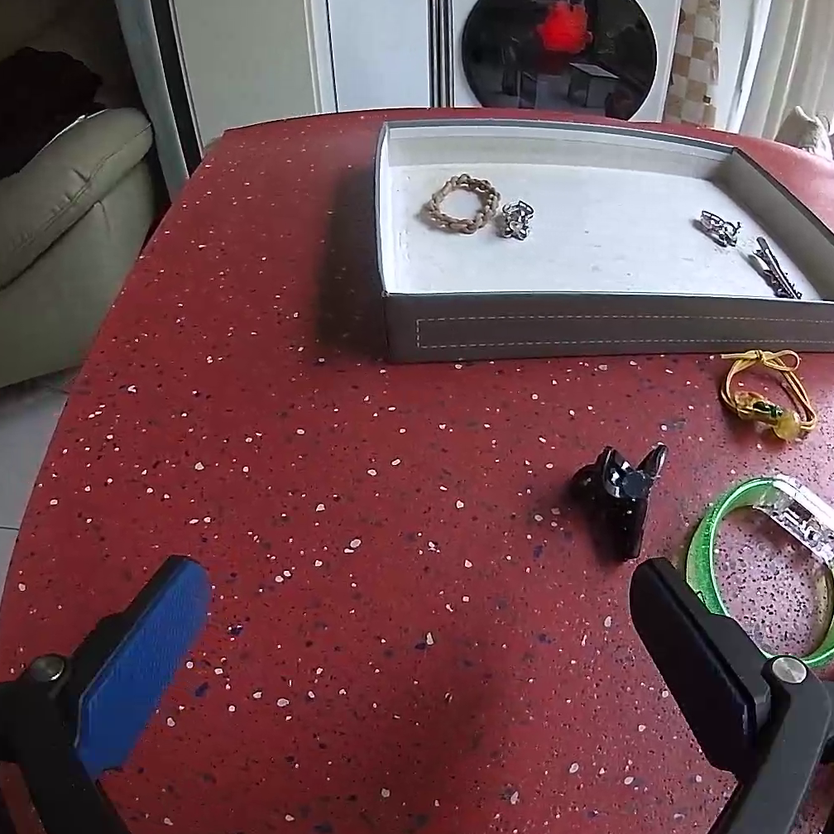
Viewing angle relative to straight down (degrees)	39
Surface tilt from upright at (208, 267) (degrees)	90
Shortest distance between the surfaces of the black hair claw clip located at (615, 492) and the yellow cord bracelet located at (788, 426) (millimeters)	53
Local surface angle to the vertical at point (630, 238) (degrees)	90
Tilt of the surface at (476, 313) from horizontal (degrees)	88
